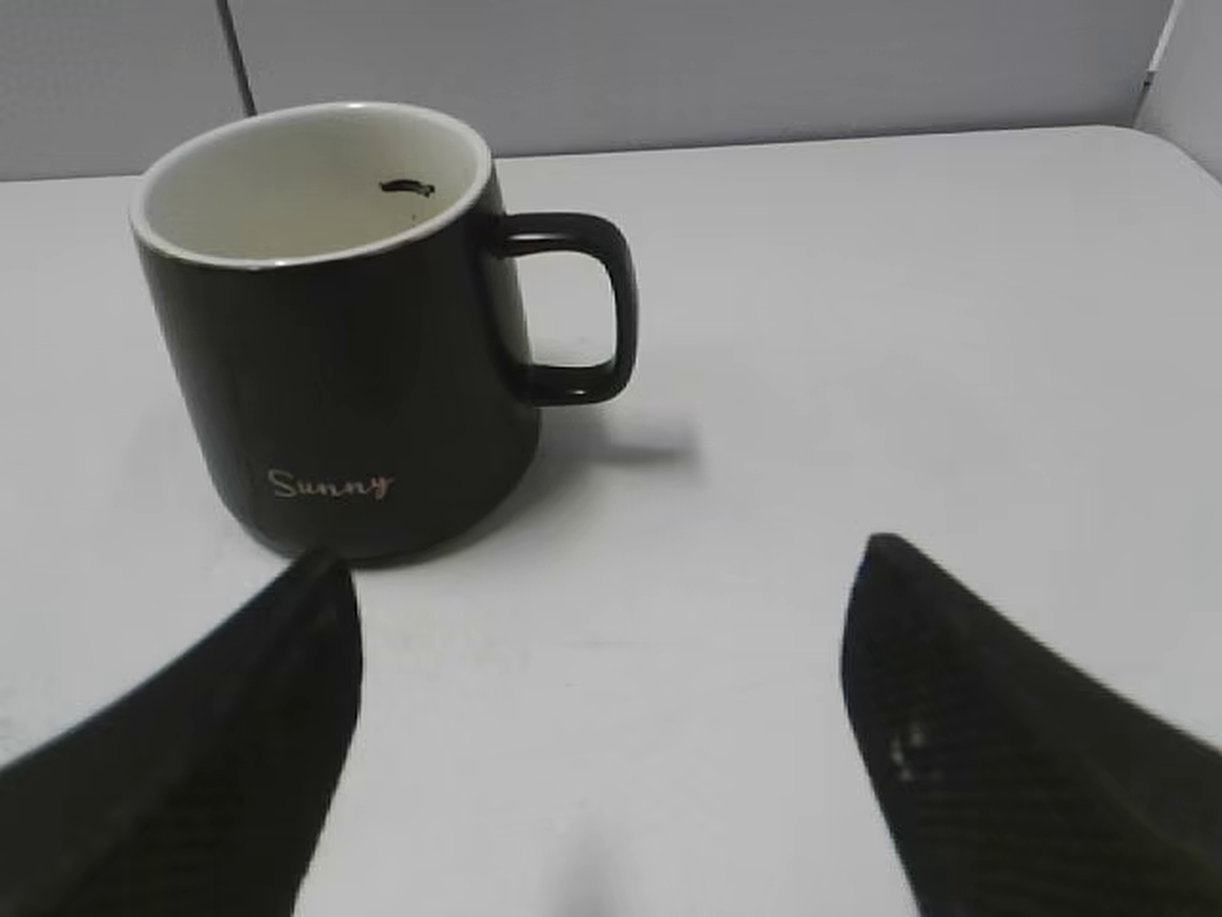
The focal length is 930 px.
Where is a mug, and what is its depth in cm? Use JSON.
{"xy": [346, 335], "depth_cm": 19.5}
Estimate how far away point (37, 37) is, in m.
0.37
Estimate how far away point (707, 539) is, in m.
0.24
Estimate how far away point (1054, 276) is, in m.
0.33
